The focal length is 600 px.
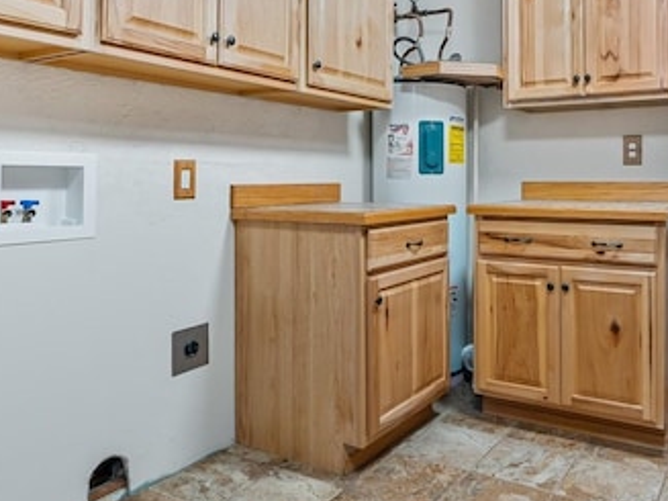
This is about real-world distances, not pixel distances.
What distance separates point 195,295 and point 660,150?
6.50 ft

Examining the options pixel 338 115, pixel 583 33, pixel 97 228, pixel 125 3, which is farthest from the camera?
pixel 338 115

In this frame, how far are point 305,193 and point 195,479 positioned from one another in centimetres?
109

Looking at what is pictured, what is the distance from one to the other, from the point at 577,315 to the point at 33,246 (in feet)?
5.62

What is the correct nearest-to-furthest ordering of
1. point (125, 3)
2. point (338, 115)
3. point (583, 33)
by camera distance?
point (125, 3), point (583, 33), point (338, 115)

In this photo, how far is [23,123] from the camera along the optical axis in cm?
171

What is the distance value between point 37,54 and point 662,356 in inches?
82.1

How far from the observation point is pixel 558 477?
1.93 metres

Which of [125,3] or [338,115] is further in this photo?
[338,115]

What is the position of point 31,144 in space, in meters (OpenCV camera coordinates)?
(-0.77, -0.29, 1.72)

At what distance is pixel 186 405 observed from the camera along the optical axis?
2.19 metres

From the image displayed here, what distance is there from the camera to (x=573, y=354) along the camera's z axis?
2.13 meters

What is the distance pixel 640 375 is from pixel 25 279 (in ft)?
6.23

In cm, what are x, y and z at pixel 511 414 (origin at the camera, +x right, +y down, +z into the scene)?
(72, 64, 238)

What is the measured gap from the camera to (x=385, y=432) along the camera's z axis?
2.09 meters

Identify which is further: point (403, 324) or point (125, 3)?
point (403, 324)

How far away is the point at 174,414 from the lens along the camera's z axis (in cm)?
216

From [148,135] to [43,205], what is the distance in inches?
14.2

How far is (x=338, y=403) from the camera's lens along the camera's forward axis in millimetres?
2042

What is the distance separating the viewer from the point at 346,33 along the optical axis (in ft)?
7.43

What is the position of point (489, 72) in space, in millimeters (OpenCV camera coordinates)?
(710, -810, 2567)

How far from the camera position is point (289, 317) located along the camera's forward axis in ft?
7.07
